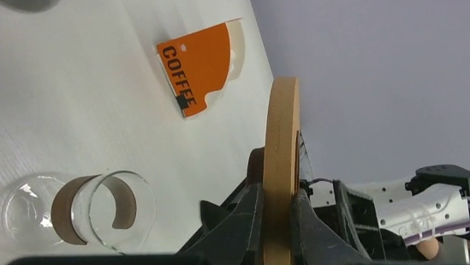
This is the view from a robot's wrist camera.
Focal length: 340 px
What's the 3D distance the wooden collar located at (63, 212) to the pack located at (199, 67)?
Answer: 30.5 cm
narrower than 8.4 cm, the pack located at (199, 67)? Reply YES or NO.
Answer: NO
Given the pack located at (199, 67) and the wooden collar located at (63, 212), return the one farther from the camera.
Answer: the pack
